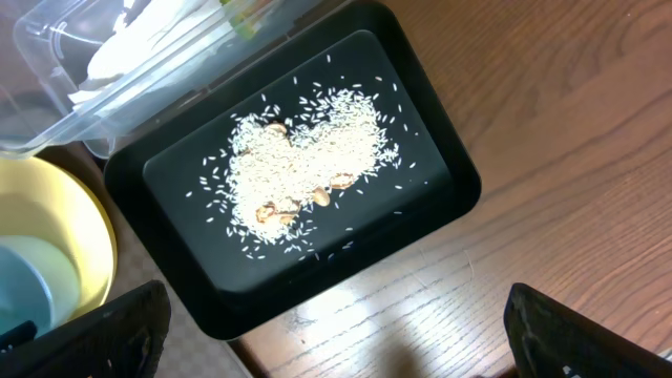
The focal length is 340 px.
Q: Relative to the gripper, how far over to the left or right is the black tray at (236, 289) (inches)? A rough figure will do.
A: The horizontal offset in the image from the tool tip to the black tray is 4 inches left.
Q: What lateral offset do the fingertips have to make up to be aligned with the yellow plate at (53, 211) (inches)? A rough figure will do.
A: To be in line with the yellow plate at (53, 211), the fingertips should slide 10 inches left.
Q: How far is the yellow plate at (53, 211) in front of your fingers, counting only the gripper's forward direction (inches)? A rough figure will do.
A: The remaining forward travel before the fingers are even with the yellow plate at (53, 211) is 8 inches.
